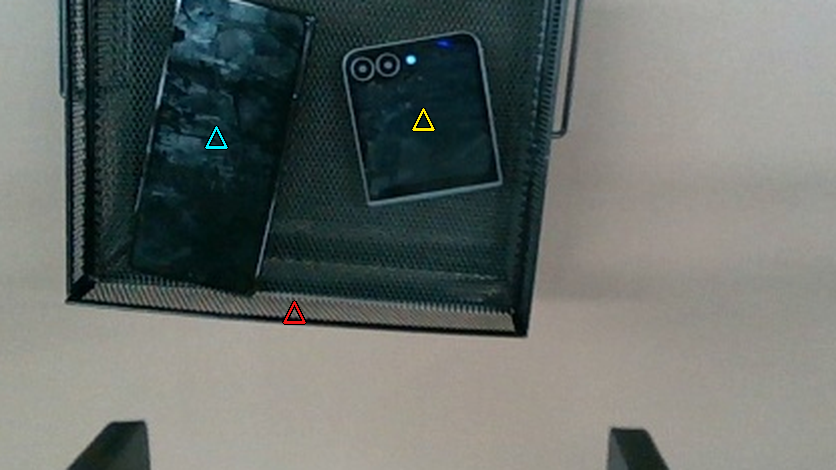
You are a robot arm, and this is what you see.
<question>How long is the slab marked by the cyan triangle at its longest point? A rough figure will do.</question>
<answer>Estimated 15 centimetres.</answer>
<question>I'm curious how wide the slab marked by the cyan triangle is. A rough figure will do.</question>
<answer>Just about 7 centimetres.</answer>
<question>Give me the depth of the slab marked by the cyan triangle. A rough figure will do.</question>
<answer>About 41 centimetres.</answer>
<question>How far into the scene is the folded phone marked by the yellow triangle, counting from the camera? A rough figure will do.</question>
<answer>I'd say 40 centimetres.</answer>
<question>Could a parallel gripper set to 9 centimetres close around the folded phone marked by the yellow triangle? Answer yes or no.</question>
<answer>Yes.</answer>
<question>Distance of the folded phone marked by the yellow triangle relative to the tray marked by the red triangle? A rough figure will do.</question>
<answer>Just about 12 centimetres.</answer>
